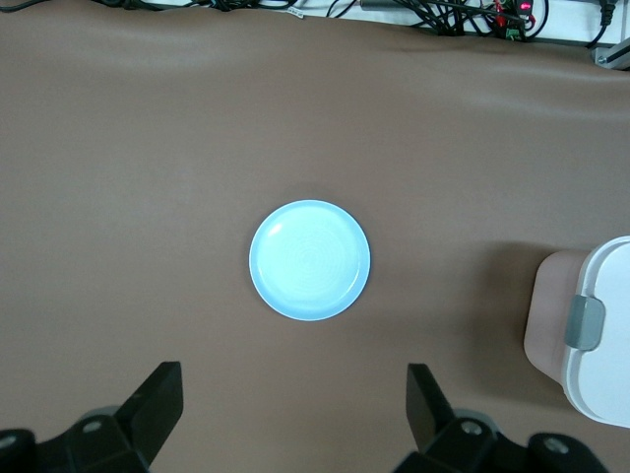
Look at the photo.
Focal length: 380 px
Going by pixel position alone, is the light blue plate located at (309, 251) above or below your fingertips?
above
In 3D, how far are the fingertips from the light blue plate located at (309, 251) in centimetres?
43.9
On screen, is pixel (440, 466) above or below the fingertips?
below
